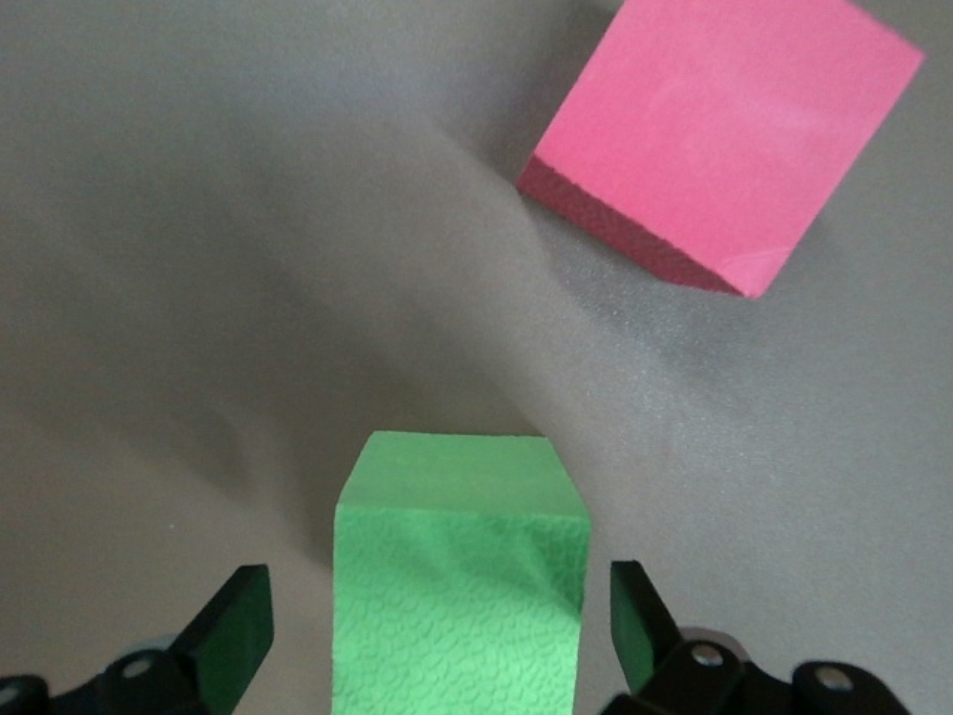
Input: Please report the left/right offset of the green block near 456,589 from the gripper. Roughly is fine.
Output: Just about 5mm to the right.
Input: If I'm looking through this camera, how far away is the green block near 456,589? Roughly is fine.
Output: Depth: 138mm.
